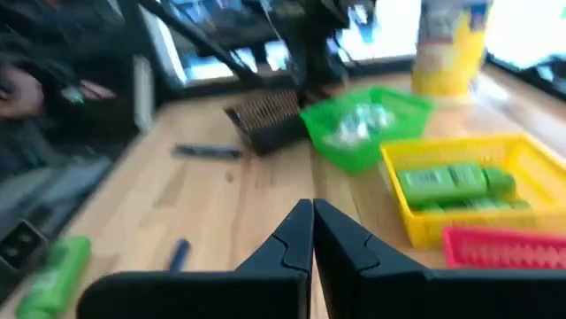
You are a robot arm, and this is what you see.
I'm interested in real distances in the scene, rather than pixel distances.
The point at column 6, row 270 and the point at column 472, row 146 sit about 49 centimetres from each other.
Along the camera's viewing axis, the point at column 6, row 270 is 28 centimetres out.
The estimated depth of the point at column 432, row 93 from the camera is 49 centimetres.
Depth comparison of the point at column 527, row 255 and the point at column 483, row 22: the farther is the point at column 483, row 22.
Comparing the point at column 91, row 75 and the point at column 498, row 260, the smaller distance from the camera belongs to the point at column 498, row 260.
The point at column 472, row 146 lies at roughly 30 centimetres from the camera.
